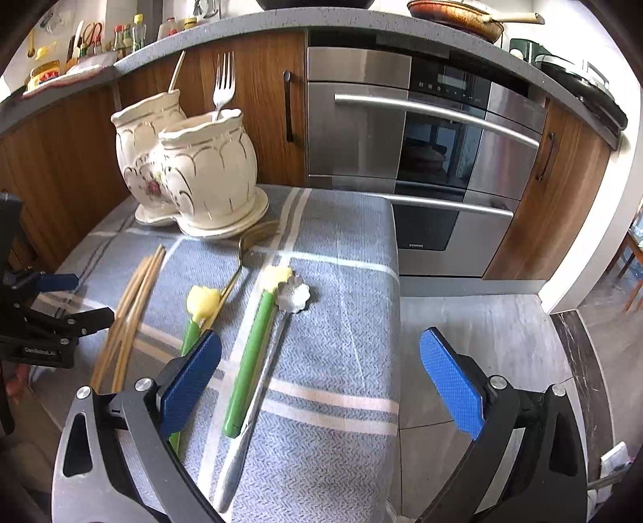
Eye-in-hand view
Q: Which sits closer to the camera, the spot at 169,334 or the spot at 164,243, in this frame?
A: Weighing the spot at 169,334 against the spot at 164,243 for camera distance, the nearer is the spot at 169,334.
Q: Which sits closer to the camera, the spot at 241,378 or the spot at 401,175, in this frame?
A: Weighing the spot at 241,378 against the spot at 401,175 for camera distance, the nearer is the spot at 241,378.
Q: Which sits closer to the camera, the spot at 324,208 or the spot at 405,358, in this frame?
A: Weighing the spot at 324,208 against the spot at 405,358 for camera distance, the nearer is the spot at 324,208.
